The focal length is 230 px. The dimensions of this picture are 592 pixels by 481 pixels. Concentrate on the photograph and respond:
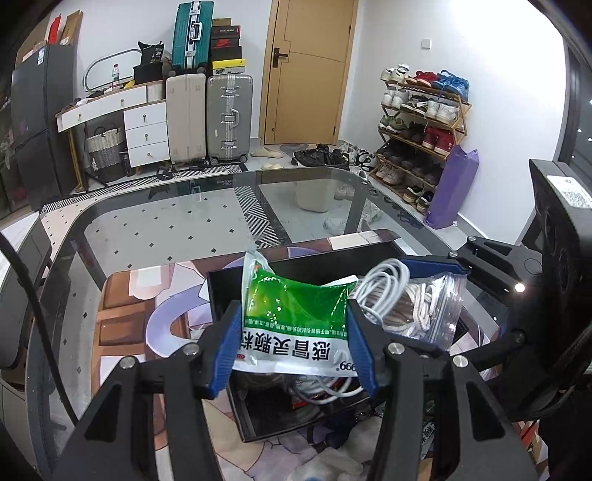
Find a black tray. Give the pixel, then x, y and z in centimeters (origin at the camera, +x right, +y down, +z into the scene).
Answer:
(222,296), at (-5.2, 3.7, 15.6)

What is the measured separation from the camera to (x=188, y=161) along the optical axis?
1582mm

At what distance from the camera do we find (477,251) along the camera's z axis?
0.147 m

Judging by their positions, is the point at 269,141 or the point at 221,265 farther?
the point at 269,141

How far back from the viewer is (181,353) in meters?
0.069

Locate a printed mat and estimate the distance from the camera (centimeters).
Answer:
(147, 296), 20.7 centimeters

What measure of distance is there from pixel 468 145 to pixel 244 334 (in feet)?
5.547

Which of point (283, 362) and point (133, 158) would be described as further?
point (133, 158)

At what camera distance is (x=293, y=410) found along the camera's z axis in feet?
0.469

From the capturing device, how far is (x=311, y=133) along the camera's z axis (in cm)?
229.9

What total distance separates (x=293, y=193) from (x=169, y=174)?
136.2cm

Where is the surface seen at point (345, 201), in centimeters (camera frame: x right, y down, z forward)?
(13.9, -12.1, 60.4)

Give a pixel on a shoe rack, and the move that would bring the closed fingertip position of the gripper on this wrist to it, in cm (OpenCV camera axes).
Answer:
(421, 122), offset (92.8, -93.5, 115.5)

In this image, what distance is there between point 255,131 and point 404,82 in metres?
1.495

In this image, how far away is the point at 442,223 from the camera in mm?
1266

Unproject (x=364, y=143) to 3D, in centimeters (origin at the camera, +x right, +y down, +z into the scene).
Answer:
(71.8, -105.7, 208.8)

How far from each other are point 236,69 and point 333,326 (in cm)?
189.3

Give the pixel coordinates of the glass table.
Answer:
(167, 221)

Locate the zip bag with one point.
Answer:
(426, 307)

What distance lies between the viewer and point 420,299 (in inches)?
5.31

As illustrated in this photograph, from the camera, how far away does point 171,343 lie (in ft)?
0.565

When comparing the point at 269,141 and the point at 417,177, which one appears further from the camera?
the point at 269,141
